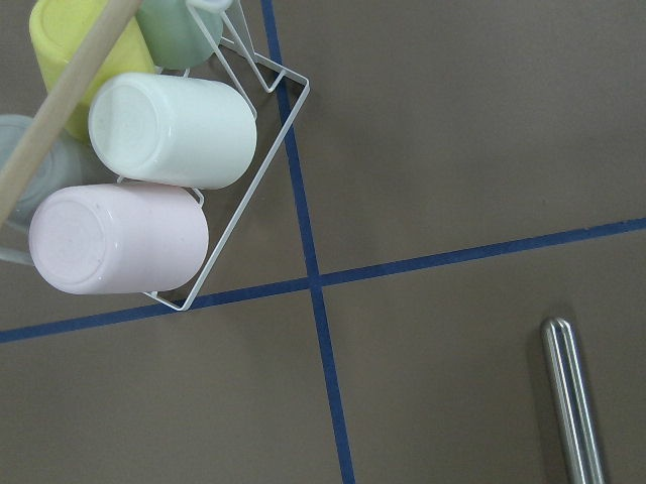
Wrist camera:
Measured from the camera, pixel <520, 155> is 41 centimetres away.
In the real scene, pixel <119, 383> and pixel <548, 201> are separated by 39 centimetres, point to point.
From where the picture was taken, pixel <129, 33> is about 27 centimetres away.
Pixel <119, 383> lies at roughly 39 centimetres from the camera.
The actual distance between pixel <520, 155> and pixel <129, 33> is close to 32 centimetres.
